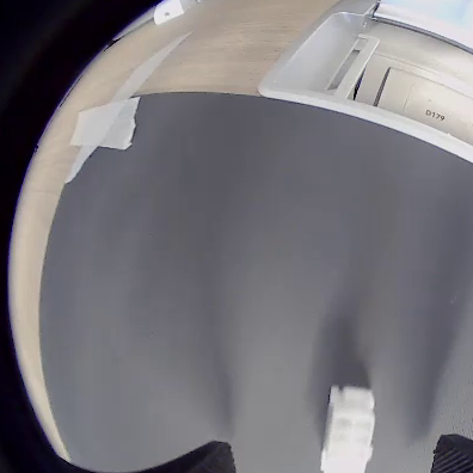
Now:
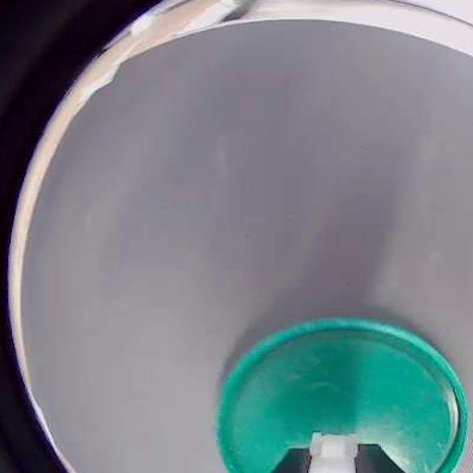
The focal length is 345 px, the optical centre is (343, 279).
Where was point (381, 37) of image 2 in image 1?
out of view
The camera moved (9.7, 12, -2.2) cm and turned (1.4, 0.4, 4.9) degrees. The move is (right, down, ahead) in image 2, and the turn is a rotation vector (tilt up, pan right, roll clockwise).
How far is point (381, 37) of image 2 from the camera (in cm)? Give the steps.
Same point in image 1: out of view, so can't triangulate
Depth by eye ≈ 12.2 cm
